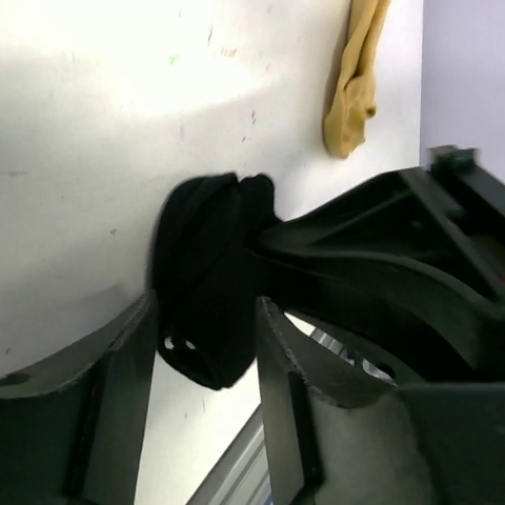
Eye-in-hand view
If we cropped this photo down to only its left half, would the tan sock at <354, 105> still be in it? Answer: No.
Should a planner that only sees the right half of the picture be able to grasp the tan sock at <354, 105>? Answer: Yes.
